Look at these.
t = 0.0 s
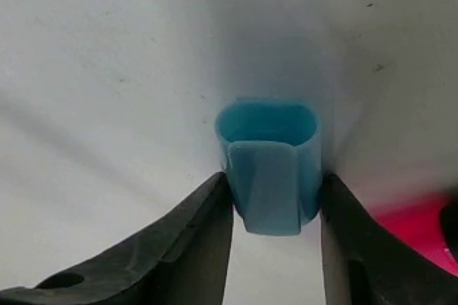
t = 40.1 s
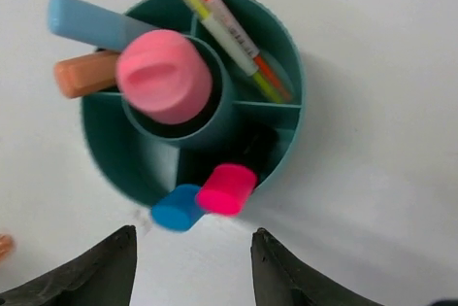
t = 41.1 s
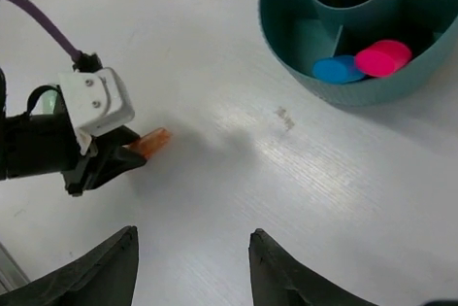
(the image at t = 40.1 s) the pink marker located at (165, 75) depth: 17.9 cm
